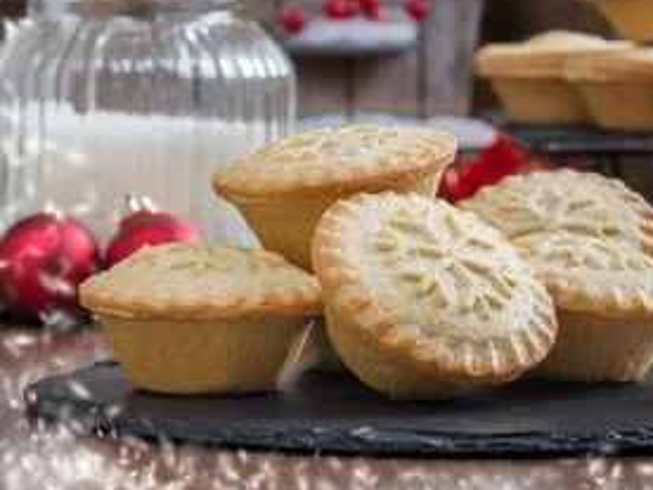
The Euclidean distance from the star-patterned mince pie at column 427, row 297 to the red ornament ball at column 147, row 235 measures 211 mm.
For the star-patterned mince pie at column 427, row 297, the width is 71 mm.
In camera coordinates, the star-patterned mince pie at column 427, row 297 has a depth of 937 mm.
